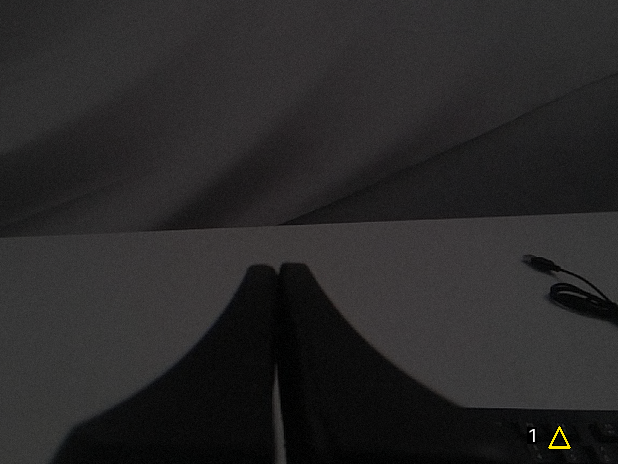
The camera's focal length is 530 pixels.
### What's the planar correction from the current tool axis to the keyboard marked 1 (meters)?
You'd go 0.134 m to the right and 0.130 m down.

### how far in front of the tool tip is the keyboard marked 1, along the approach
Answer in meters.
0.094 m from the fingertips.

